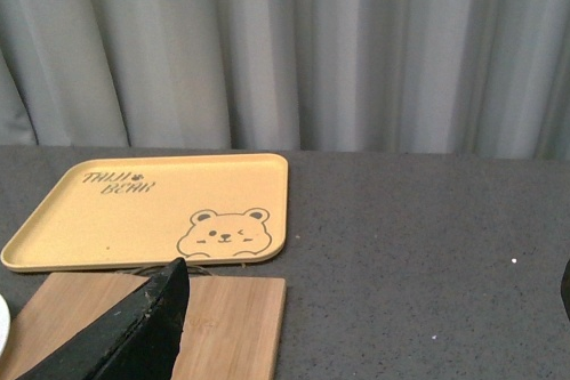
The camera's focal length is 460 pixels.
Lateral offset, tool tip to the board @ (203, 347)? 11.0 cm to the left, roughly.
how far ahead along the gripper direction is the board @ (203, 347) 17.0 cm more.
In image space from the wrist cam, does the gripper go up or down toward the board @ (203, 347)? It's down.
